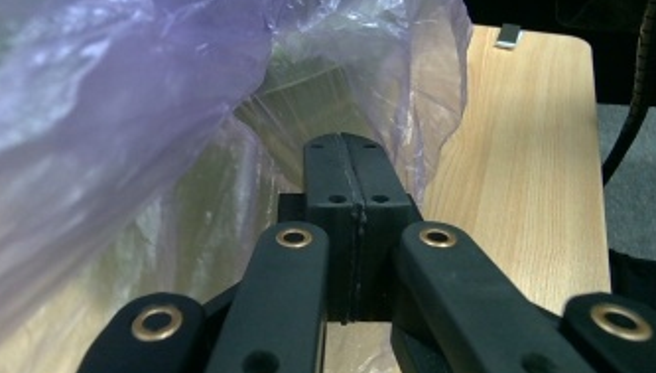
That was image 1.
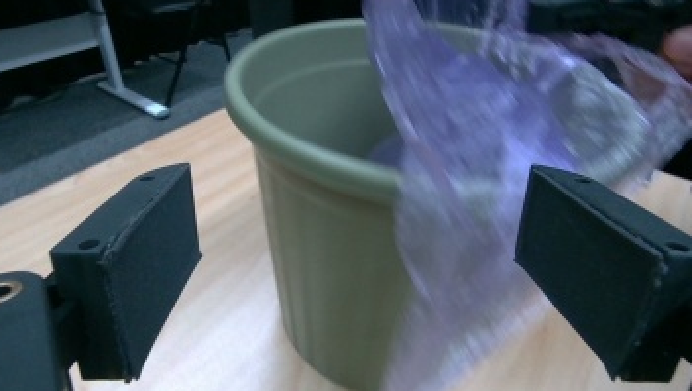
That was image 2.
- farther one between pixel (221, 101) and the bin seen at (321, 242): pixel (221, 101)
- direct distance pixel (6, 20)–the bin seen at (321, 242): 81.2 inches
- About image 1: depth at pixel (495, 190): 13.1 inches
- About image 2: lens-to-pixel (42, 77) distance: 73.1 inches
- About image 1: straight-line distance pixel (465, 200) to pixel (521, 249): 2.1 inches
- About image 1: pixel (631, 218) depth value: 43.4 inches
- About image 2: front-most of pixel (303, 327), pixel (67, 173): pixel (303, 327)
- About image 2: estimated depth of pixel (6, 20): 63.0 inches
